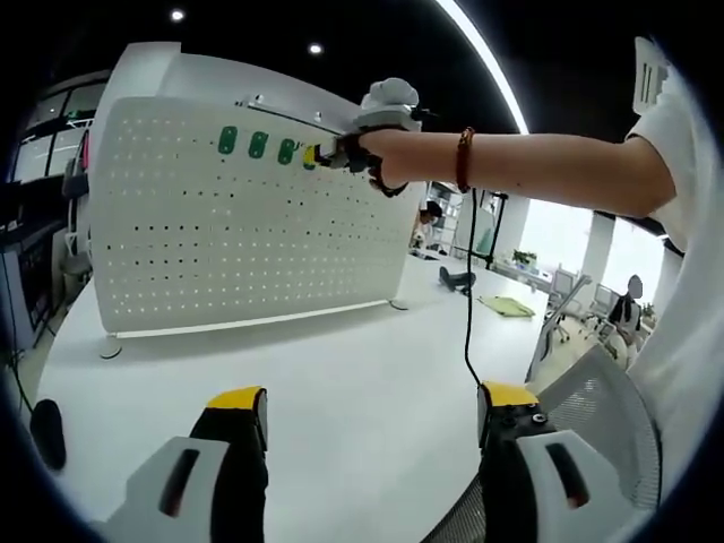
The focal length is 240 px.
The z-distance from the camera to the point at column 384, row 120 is 24.0 cm.
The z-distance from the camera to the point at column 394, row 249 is 62.2 cm.
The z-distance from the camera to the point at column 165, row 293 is 27.5 cm.
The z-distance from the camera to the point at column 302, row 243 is 43.1 cm.
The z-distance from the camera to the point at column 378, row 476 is 18.3 cm.
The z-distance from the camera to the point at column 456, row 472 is 19.2 cm.
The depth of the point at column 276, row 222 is 37.8 cm.
